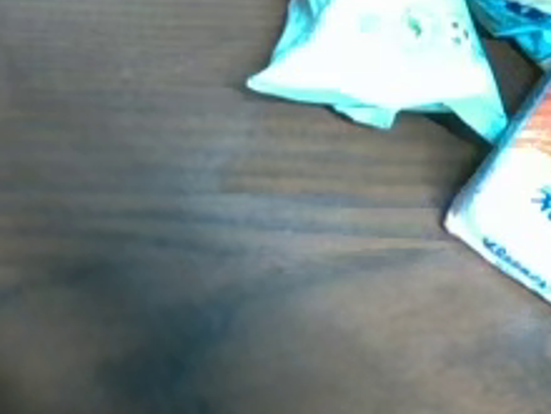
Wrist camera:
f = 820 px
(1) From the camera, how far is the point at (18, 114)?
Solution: The depth is 247 millimetres.
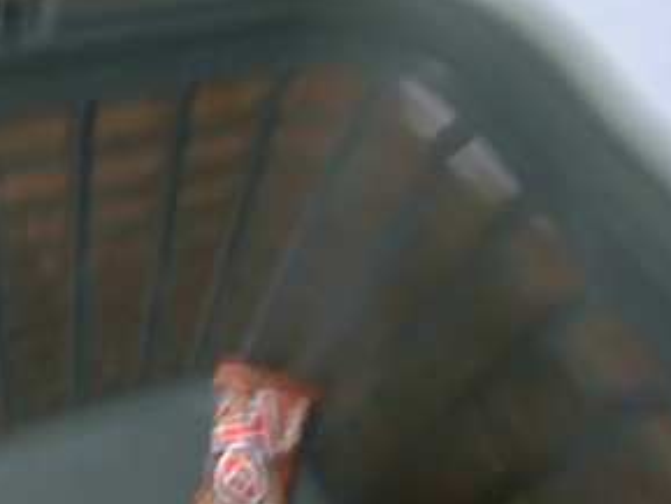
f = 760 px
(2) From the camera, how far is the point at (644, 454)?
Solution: The depth is 243 millimetres.
